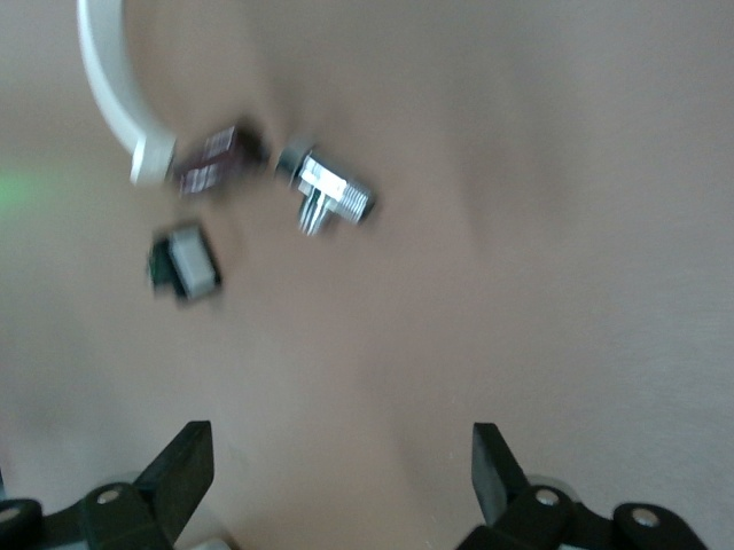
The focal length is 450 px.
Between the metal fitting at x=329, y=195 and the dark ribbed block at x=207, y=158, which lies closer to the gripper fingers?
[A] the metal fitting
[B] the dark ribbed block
A
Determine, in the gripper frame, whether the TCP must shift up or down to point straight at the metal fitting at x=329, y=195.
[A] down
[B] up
B
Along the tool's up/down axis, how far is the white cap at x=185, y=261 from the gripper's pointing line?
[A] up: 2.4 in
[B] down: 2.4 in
A
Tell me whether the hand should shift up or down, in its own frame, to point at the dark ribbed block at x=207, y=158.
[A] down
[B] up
B
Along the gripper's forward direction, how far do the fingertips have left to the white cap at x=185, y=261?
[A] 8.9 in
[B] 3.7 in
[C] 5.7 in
C
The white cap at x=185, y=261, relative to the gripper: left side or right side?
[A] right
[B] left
B
